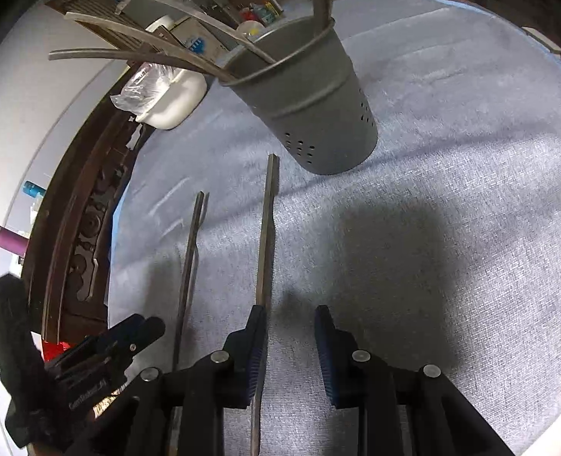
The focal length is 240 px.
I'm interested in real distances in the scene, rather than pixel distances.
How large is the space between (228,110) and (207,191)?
0.150 metres

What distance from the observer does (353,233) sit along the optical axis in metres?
0.144

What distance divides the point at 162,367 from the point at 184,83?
46.3 centimetres

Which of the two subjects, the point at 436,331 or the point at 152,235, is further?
the point at 152,235

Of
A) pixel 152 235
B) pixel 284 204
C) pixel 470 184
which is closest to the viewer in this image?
pixel 470 184

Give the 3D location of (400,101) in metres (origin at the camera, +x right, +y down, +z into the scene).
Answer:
(0.102, -0.112, 0.164)

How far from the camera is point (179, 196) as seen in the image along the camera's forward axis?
28.8 cm

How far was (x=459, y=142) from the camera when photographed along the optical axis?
0.121 m

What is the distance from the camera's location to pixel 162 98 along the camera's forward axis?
0.352m

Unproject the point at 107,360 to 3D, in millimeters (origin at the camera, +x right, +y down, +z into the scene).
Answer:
(-112, 81, 102)

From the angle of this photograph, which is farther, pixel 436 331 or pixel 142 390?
pixel 436 331

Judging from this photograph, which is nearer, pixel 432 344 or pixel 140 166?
pixel 432 344

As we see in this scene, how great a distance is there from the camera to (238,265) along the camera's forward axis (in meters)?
0.185

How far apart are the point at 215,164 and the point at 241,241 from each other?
0.122 meters

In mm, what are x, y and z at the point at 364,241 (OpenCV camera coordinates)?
(51, 8, 138)

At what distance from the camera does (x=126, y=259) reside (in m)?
0.324

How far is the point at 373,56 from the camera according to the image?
0.205 metres

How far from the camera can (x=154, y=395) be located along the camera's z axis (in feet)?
0.171

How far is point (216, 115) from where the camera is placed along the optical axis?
333 mm

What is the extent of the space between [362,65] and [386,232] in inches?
8.04

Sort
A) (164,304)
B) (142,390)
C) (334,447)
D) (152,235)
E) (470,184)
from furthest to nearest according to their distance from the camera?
(152,235) > (164,304) > (470,184) > (334,447) > (142,390)

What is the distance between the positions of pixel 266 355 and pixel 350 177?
13.6 centimetres

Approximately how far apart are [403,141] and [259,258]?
0.140 meters
